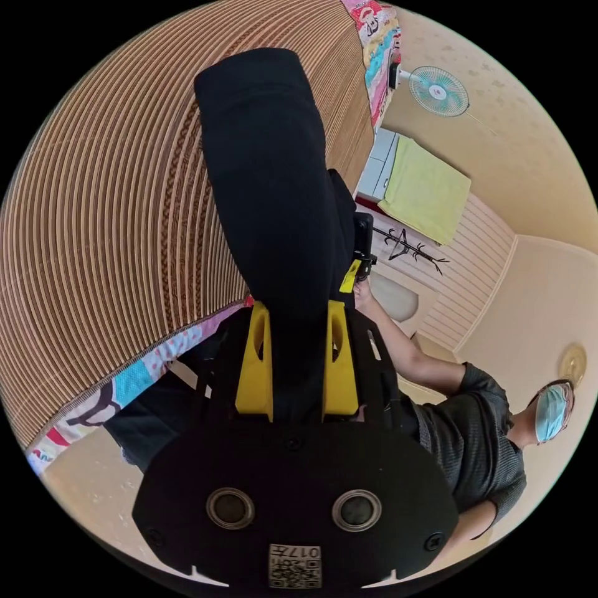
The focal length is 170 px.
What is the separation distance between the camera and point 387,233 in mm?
2159

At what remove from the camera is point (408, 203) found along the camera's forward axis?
66.23 inches

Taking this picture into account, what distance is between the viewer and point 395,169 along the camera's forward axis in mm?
1508

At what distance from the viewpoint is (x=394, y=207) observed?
1748mm

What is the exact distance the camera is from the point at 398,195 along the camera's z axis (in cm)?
166.2

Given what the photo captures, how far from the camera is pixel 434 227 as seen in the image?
171.6cm

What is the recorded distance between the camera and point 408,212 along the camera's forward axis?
68.39 inches

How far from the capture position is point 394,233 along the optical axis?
212.8cm

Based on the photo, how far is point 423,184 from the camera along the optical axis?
1.51 meters
